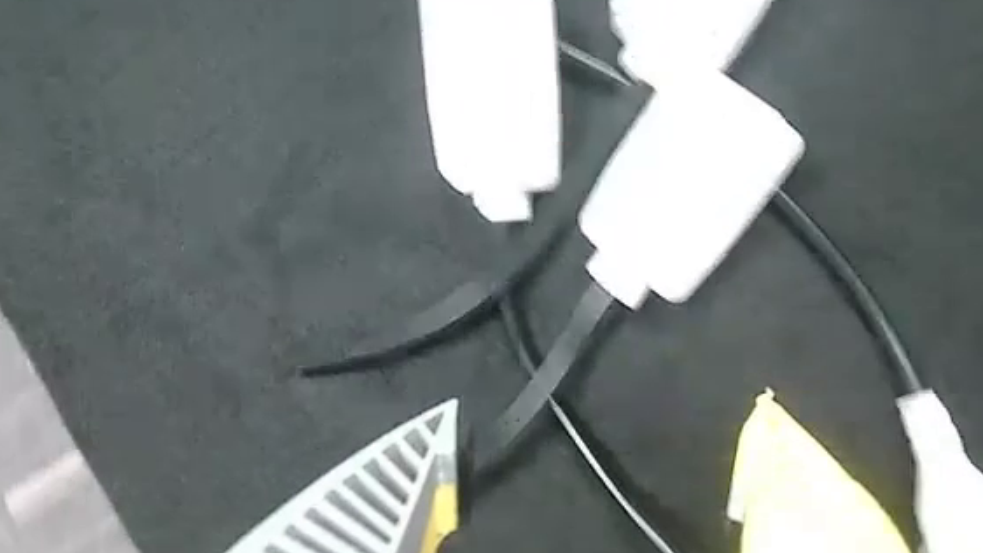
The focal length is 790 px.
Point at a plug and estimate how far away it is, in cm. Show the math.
Location: (487, 20)
Opposite edges: (427, 100), (558, 90)
Span in the image = √((558 - 427)² + (100 - 90)²) = 131 px
True span ≈ 3.4 cm
Depth = focal length · true span / span in the image = 790 · 3.4 / 131 = 20.5 cm
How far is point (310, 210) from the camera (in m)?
0.225
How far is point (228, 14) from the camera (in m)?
0.230
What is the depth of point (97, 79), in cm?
23.6
